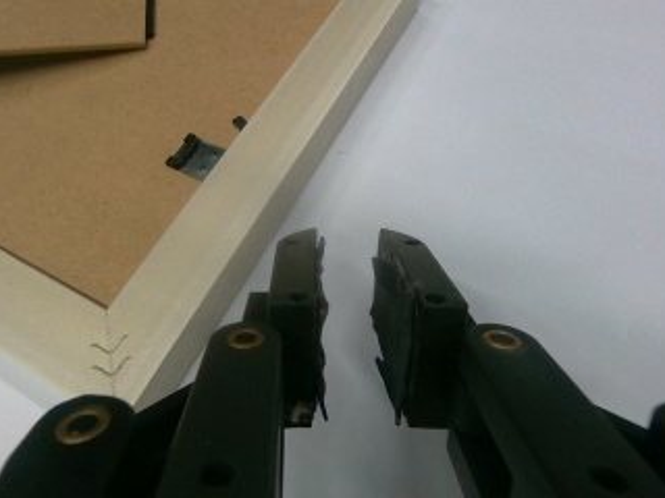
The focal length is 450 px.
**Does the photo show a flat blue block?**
No

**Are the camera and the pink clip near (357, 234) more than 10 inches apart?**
I don't see the pink clip anywhere in the frame.

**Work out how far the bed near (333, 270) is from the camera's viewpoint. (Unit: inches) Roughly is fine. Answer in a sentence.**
I'd need a view that shows the bed, and this one doesn't.

**Point to a clip, then give the depth in inches.**
(196, 156), 6 inches

